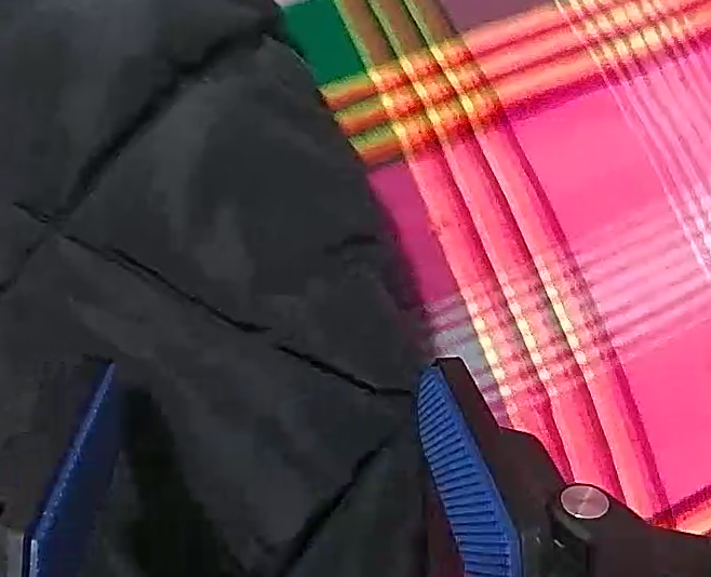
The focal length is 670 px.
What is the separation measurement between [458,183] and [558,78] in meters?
0.043

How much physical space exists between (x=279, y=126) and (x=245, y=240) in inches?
1.11

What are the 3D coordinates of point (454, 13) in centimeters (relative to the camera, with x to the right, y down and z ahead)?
(3.1, -7.9, 18.0)

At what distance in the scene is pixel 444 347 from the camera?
157 millimetres

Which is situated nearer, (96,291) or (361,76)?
(96,291)

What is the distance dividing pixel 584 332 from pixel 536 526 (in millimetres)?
84

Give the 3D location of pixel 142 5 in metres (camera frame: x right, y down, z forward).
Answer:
(-0.054, -0.073, 0.153)

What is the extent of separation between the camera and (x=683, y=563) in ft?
0.242

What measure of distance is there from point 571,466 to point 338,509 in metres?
0.056

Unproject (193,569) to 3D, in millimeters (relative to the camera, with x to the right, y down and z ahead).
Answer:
(-31, 58, 123)

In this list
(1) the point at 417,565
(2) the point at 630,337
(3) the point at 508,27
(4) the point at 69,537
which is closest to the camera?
(4) the point at 69,537

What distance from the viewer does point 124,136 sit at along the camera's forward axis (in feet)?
0.457

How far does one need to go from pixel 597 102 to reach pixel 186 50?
11.0 centimetres

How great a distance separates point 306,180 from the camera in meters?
0.144

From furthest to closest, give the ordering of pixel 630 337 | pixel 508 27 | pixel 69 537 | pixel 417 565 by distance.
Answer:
1. pixel 508 27
2. pixel 630 337
3. pixel 417 565
4. pixel 69 537

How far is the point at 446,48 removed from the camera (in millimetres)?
178

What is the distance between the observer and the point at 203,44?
0.148m

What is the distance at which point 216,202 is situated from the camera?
0.137m

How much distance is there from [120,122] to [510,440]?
4.23 inches

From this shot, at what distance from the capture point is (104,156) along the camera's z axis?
13.8cm

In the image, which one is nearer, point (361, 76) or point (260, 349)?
point (260, 349)

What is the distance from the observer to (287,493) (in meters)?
0.128

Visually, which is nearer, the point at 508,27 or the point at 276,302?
the point at 276,302
